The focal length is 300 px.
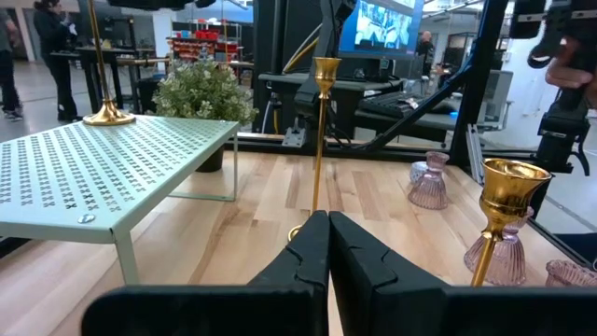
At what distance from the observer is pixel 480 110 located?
2.312 feet

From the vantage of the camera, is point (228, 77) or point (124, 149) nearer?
point (124, 149)

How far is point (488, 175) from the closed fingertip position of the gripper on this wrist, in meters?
0.127

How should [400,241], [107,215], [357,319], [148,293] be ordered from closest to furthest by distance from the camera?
1. [148,293]
2. [357,319]
3. [107,215]
4. [400,241]

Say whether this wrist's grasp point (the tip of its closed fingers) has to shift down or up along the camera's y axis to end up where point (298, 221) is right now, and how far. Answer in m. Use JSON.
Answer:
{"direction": "down", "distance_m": 0.060}

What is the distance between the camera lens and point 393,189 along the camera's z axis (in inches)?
23.28

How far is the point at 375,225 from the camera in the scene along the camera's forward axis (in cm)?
47.5

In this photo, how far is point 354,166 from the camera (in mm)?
684

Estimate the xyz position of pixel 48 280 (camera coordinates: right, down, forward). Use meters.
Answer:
(-0.285, 0.124, 0.338)

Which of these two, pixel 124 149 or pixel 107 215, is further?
pixel 124 149

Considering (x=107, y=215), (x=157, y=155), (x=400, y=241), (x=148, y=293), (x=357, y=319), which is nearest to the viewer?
(x=148, y=293)

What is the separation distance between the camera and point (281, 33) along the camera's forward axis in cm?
117.1

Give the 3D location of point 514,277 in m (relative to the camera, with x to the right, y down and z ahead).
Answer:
(0.246, 0.123, 0.344)

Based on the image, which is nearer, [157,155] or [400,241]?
[157,155]

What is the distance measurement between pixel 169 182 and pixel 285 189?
0.320 meters

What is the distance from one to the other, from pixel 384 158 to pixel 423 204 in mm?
229

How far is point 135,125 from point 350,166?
1.425 ft

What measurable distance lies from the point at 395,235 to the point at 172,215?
34.2cm

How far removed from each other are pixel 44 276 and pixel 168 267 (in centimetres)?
13.6

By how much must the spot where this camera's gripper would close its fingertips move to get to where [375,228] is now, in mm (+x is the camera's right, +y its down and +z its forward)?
(106, 70, 360)

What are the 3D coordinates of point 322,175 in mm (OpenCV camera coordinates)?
(44, 11, 632)

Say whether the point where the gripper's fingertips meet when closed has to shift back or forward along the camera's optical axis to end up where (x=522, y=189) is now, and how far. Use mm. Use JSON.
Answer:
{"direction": "forward", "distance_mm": 59}

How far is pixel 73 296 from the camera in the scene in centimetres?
31.9

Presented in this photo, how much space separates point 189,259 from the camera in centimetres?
38.0

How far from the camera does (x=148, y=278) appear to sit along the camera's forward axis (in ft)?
1.129

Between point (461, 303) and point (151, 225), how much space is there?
0.473 metres

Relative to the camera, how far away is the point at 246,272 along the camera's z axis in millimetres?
362
